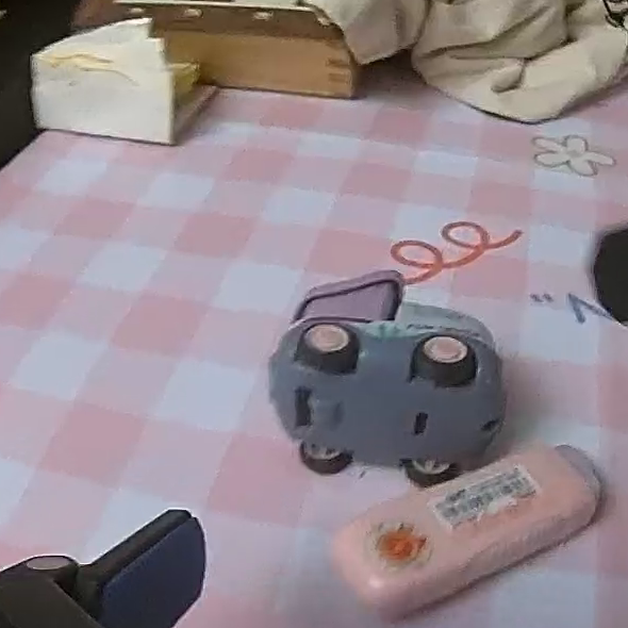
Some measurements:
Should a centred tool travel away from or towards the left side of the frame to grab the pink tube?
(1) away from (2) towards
(1)
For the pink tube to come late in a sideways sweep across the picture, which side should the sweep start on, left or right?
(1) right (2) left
(2)
